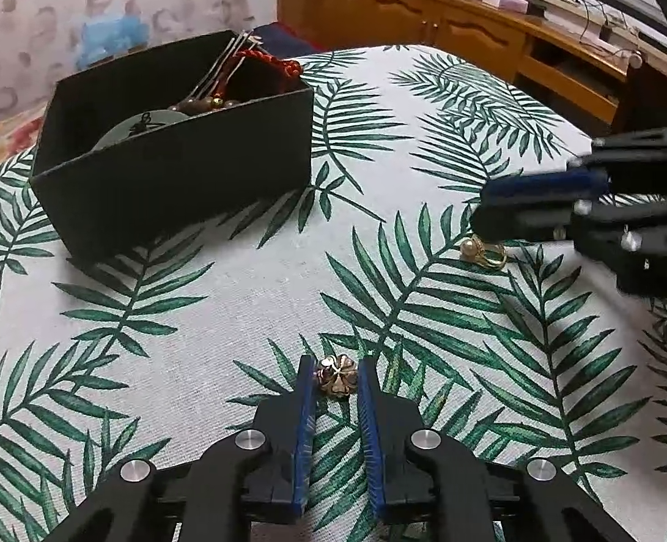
Find the distance between the spot at (x=21, y=283) and the camera.
around 14.3 cm

Tell me the distance from the viewpoint to the spot at (x=360, y=223).
around 18.0 cm

Where along the depth axis is the spot at (x=82, y=361), counting from the camera?
around 12.4 cm

From where this photo was taken, how far away is the spot at (x=395, y=329)?
around 14.5 cm

